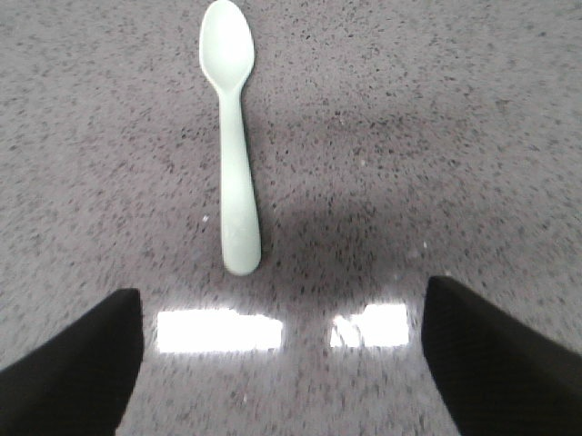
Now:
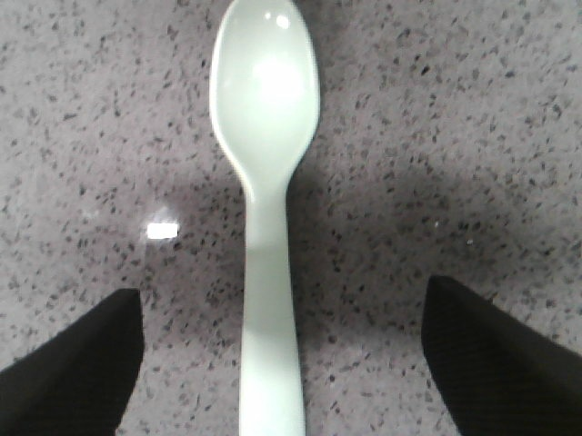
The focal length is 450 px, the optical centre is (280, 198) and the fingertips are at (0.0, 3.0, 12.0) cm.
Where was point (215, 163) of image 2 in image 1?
[203, 91]
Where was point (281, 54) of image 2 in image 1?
[234, 27]
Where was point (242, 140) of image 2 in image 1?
[215, 70]
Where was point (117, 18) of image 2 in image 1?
[152, 24]
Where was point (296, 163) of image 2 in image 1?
[244, 79]
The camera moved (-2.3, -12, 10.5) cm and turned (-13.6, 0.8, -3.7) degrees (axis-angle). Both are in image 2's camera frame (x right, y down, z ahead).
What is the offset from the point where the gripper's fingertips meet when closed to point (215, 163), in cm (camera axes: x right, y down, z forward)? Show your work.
Match in image 1: (203, 91)
Lens distortion: small
Corrected for the turn = (203, 91) rotated by (13.6, -0.8, 3.7) degrees = (200, -37)
Shift in y = -37 - 163 = -200 px
Pixels from centre = -37 - 198 = -235 px
Depth = (focal length * move down - pixels from centre * move ahead) / shift = (450 * (-12) - (-235) * 10.5) / (-200) = (-5400 - (-2467.5)) / (-200) = -2932.5 / (-200) = 14.7 cm
Right of the camera = (x - centre x) * depth / focal length = (215 - 280) * 14.7 / 450 = -2.1 cm
Down from the camera = (y - centre y) * depth / focal length = (163 - 198) * 14.7 / 450 = -1.1 cm
Offset = (right, down, depth) - fingertips = (-2.1, -1.1, 14.7) - (0.0, 3.0, 12.0) = (-2.1, -4.1, 2.7) cm
Is that point where the fingertips would close? no
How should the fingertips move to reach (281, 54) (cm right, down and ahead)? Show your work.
Match in image 1: (234, 27)
Lens distortion: small
Corrected for the turn = (234, 27) rotated by (13.6, -0.8, 3.7) degrees = (237, -114)
Shift in y = -114 - 54 = -168 px
Pixels from centre = -114 - 198 = -312 px
Depth = (focal length * move down - pixels from centre * move ahead) / shift = (450 * (-12) - (-312) * 10.5) / (-168) = (-5400 - (-3276)) / (-168) = -2124 / (-168) = 12.6 cm
Right of the camera = (x - centre x) * depth / focal length = (281 - 280) * 12.6 / 450 = 0.0 cm
Down from the camera = (y - centre y) * depth / focal length = (54 - 198) * 12.6 / 450 = -4.0 cm
Offset = (right, down, depth) - fingertips = (0.0, -4.0, 12.6) - (0.0, 3.0, 12.0) = (0.0, -7.0, 0.6) cm
Is that point where the fingertips would close? no
